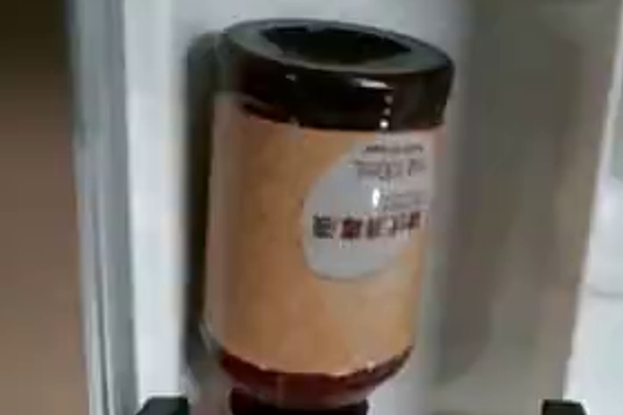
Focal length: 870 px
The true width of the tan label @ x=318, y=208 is 4 centimeters.
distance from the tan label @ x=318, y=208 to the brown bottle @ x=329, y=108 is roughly 2 centimeters
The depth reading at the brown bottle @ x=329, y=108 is 15 centimeters.
